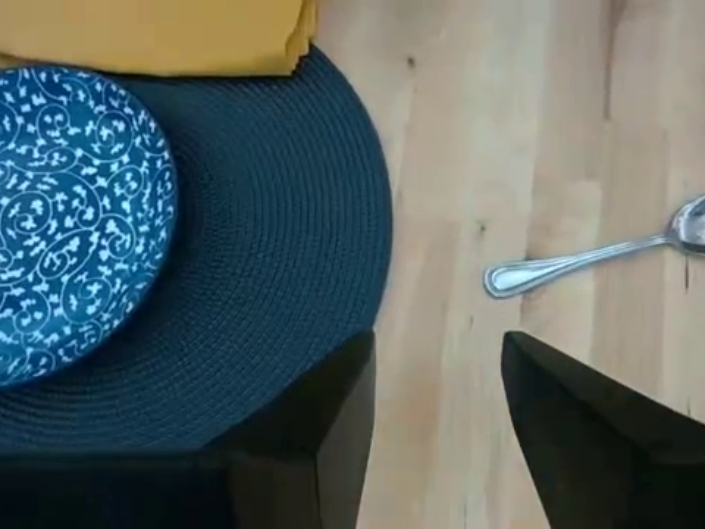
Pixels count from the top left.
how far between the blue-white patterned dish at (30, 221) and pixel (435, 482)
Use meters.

Roughly 0.307 meters.

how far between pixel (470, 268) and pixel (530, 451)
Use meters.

Roughly 0.212 meters.

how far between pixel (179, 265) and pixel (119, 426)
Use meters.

Roughly 0.102 meters.

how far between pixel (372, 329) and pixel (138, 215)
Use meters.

Roughly 0.170 meters.

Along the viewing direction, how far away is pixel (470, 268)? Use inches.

Roughly 11.5 inches.

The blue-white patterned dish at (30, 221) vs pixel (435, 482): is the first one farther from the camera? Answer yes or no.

Yes.

